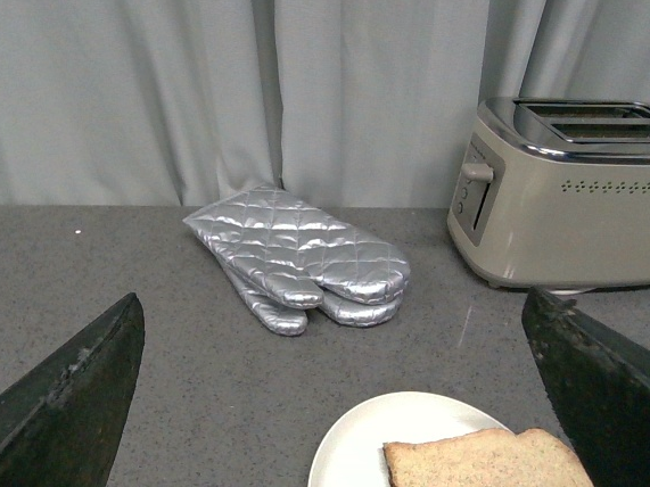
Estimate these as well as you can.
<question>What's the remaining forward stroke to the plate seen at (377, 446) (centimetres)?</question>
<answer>Something like 14.6 centimetres.</answer>
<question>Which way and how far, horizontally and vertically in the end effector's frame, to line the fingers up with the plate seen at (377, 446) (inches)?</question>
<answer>It's 2.5 inches to the right and 10.8 inches down.</answer>
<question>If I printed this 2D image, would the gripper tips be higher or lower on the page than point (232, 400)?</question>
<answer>In the 2D image, the gripper tips appear higher than point (232, 400).</answer>
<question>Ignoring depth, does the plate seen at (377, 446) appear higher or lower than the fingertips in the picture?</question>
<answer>In the picture, the plate seen at (377, 446) appears lower than the fingertips.</answer>
